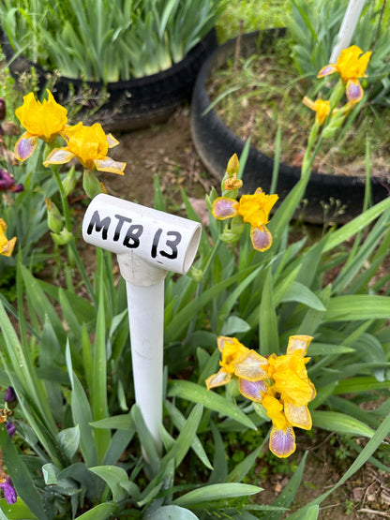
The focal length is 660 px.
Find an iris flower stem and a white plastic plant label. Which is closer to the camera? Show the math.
Iris flower stem: pixel (72, 243), depth ≈ 57.4 cm
White plastic plant label: pixel (142, 232), depth ≈ 38.3 cm
Compare the depths: 38.3 < 57.4
Closer: white plastic plant label
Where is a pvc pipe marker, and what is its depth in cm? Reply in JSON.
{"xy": [144, 283], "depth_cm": 41.6}
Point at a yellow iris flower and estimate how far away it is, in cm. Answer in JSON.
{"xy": [272, 386], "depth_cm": 44.5}
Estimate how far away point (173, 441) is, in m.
0.55
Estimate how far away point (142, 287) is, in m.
0.42
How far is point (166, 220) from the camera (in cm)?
38.2
